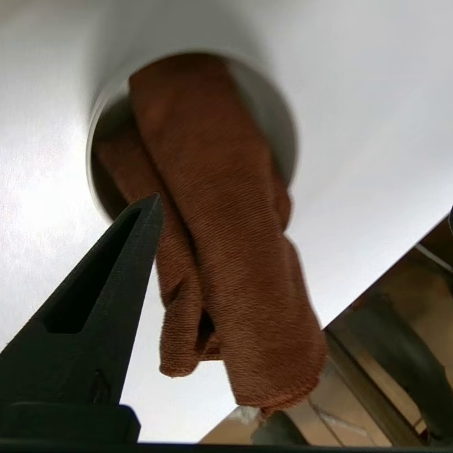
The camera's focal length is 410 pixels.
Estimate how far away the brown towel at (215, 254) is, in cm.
20.2
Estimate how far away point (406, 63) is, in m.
0.334
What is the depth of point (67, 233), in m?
0.261
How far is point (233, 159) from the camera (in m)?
0.203
